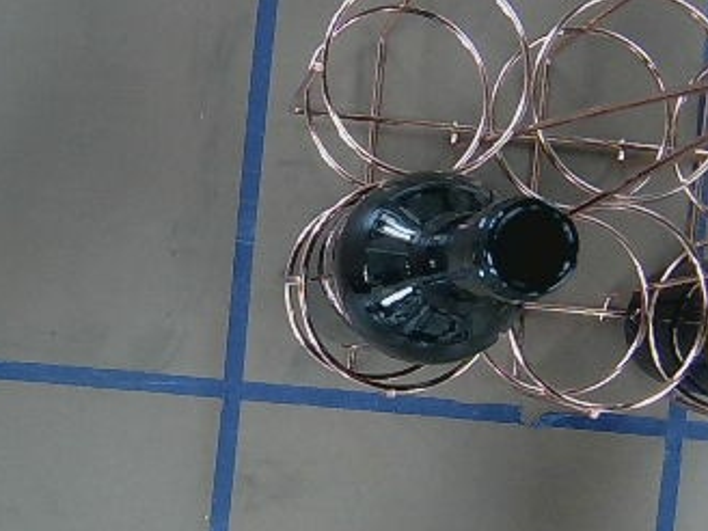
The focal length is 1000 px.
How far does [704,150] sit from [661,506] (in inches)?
7.50

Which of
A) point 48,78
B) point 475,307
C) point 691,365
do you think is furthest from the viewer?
point 48,78

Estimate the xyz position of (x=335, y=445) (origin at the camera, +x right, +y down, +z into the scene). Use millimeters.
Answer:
(-9, 95, 526)

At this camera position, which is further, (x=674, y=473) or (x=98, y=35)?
(x=674, y=473)

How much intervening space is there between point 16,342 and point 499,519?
0.271 meters

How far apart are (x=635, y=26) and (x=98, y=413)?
347 millimetres

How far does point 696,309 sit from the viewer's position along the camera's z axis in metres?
0.492

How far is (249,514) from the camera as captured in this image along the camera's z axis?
51.7 cm

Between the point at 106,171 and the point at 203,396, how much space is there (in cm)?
12.7

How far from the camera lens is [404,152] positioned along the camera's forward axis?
537 millimetres

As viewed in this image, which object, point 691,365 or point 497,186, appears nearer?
point 691,365

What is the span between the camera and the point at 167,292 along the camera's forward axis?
1.687 feet

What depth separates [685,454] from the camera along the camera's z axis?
0.557 metres

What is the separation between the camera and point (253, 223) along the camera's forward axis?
0.523 m

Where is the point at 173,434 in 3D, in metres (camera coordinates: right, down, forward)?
(-0.093, 0.088, 0.512)

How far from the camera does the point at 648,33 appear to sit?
561mm

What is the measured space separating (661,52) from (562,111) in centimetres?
6.1

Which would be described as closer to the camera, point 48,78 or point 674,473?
point 48,78

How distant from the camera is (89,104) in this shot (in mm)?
511

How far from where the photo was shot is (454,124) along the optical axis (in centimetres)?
54.1

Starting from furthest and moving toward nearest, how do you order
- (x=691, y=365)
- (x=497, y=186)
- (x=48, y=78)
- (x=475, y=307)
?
(x=497, y=186) > (x=48, y=78) > (x=691, y=365) > (x=475, y=307)

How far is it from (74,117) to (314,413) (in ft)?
0.646

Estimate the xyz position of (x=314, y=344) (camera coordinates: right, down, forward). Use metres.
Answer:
(-0.019, 0.039, 0.492)
